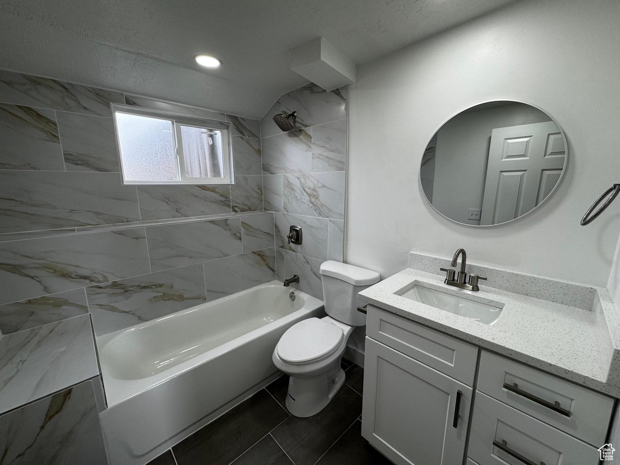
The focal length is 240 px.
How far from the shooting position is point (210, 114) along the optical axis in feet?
7.12

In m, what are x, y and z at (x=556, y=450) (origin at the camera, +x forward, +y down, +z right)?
(0.76, 0.69, 0.78)

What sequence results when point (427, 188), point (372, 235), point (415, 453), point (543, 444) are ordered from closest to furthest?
point (543, 444) < point (415, 453) < point (427, 188) < point (372, 235)

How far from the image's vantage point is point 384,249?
171 cm

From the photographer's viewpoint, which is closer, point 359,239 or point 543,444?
point 543,444

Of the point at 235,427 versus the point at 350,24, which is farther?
the point at 235,427

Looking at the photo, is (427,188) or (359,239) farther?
(359,239)

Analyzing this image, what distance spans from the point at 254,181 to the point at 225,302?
124 cm

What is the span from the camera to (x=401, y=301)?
1.11m

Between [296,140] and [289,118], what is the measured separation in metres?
0.18

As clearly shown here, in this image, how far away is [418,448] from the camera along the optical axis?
1090mm

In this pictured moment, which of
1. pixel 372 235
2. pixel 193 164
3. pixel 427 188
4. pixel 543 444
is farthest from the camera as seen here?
pixel 193 164

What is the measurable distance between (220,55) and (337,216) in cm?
133

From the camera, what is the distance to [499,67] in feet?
3.78

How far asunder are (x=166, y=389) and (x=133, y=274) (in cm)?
89

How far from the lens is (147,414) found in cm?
127

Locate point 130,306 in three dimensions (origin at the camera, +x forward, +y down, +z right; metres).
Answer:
(1.80, 0.55, -1.34)

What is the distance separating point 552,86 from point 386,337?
52.5 inches

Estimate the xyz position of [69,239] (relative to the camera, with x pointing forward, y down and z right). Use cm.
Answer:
(153, 5, -153)

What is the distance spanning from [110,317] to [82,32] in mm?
1735

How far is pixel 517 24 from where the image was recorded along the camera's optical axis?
3.59ft

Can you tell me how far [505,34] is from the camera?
3.70 feet

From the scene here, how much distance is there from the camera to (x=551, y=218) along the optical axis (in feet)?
3.60
